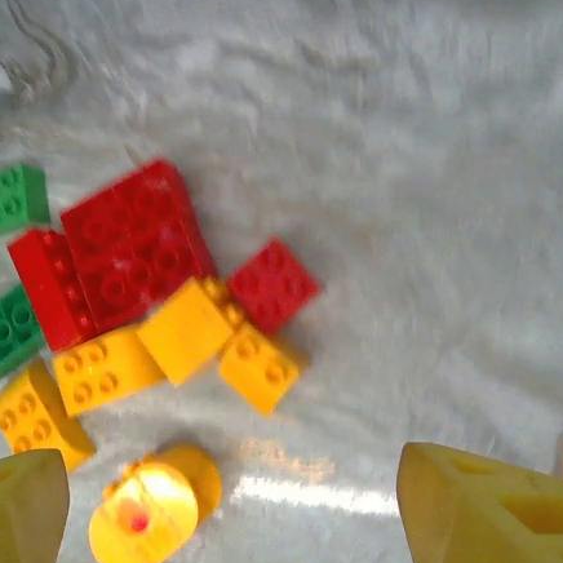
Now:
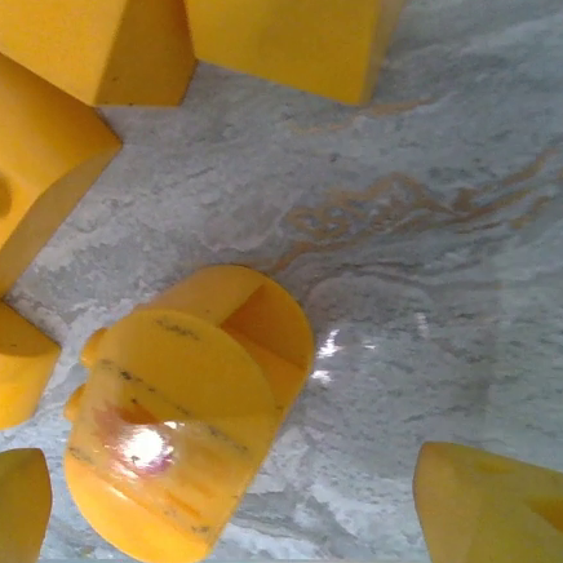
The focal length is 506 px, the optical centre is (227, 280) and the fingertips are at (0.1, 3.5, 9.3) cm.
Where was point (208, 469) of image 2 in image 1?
[161, 537]
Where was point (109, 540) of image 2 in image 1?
out of view
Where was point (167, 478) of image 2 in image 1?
[141, 536]
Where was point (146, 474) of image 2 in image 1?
[133, 532]
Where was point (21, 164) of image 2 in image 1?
[128, 376]
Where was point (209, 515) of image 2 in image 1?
[153, 559]
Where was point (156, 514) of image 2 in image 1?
[129, 553]
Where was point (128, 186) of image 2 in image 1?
[166, 396]
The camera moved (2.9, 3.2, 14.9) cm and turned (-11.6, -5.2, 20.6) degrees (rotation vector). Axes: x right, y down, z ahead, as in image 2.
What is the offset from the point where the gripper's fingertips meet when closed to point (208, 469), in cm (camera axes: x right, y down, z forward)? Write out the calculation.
Same point in image 1: (161, 537)
Lens distortion: small
Corrected for the turn = (161, 537) rotated by (11.6, 5.2, -20.6) degrees = (280, 419)
Shift in x = 280 - 208 = 72 px
Pixels from centre = 280 - 227 = 53 px
Depth = (focal length * move right - pixels from centre * move ahead) / shift = (506 * 2.9 - 53 * 14.9) / 72 = (1467.4 - 789.7) / 72 = 677.7 / 72 = 9.4 cm
Right of the camera = (x - centre x) * depth / focal length = (208 - 227) * 9.4 / 506 = -0.4 cm
Down from the camera = (y - centre y) * depth / focal length = (469 - 280) * 9.4 / 506 = 3.5 cm
From the fingertips = (right, down, depth) - fingertips = (-0.4, 3.5, 9.4) - (0.1, 3.5, 9.3) = (-0.5, 0.0, 0.1) cm
Between the fingers? yes
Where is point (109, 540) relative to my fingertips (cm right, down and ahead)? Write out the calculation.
Same point in image 1: out of view, so can't triangulate
Estimated depth ~ 11.1 cm
Right of the camera = (x - centre x) * depth / focal length = (109 - 227) * 11.1 / 506 = -2.6 cm
Down from the camera = (y - centre y) * depth / focal length = (540 - 280) * 11.1 / 506 = 5.7 cm
From the fingertips = (right, down, depth) - fingertips = (-2.6, 5.7, 11.1) - (0.1, 3.5, 9.3) = (-2.7, 2.2, 1.8) cm
Between the fingers? no
